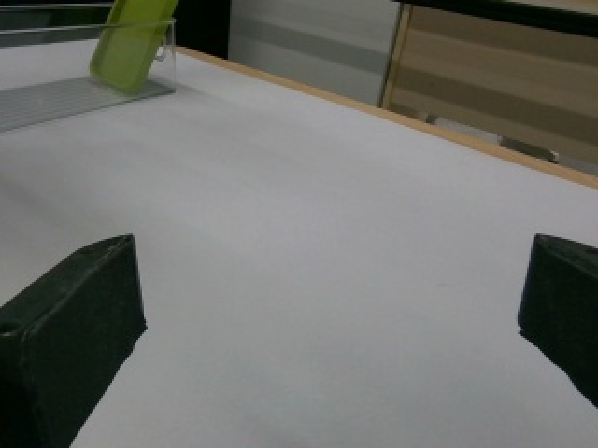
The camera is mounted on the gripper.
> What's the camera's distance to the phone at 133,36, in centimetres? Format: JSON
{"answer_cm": 38}
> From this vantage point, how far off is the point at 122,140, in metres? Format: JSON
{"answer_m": 0.34}
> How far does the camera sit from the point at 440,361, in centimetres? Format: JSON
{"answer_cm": 19}
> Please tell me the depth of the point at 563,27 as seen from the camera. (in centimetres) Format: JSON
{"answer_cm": 90}
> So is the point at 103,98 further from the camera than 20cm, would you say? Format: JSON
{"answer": true}
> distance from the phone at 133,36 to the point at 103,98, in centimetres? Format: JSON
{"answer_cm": 7}
